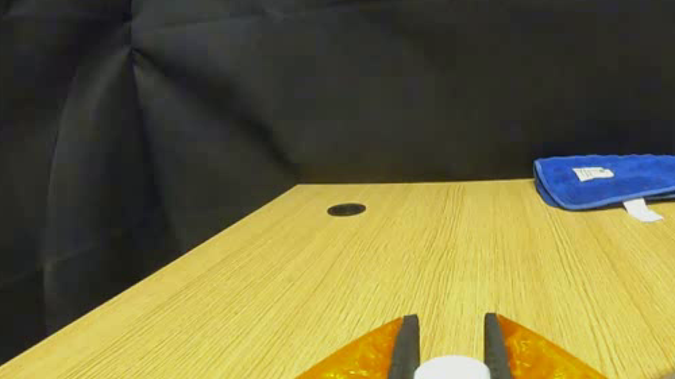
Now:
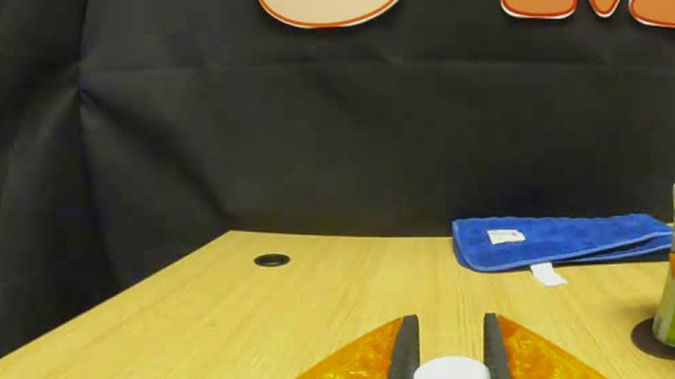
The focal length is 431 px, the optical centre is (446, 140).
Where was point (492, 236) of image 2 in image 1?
[578, 174]
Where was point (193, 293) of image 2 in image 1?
[266, 248]
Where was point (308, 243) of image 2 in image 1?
[383, 191]
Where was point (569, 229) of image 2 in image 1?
[657, 165]
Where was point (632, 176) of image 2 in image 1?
out of view
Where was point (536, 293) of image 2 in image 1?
[635, 229]
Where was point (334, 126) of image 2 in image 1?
[408, 66]
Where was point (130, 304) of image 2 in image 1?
[195, 264]
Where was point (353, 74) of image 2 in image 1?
[425, 12]
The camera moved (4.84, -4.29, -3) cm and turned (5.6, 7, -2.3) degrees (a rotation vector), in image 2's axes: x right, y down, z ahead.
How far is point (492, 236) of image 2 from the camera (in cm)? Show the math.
Match in image 1: (578, 174)
Lens distortion: too large to triangulate
Depth ≈ 67.4 cm
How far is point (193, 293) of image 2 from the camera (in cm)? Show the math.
Match in image 1: (266, 248)
Lens distortion: too large to triangulate
Depth ≈ 46.2 cm
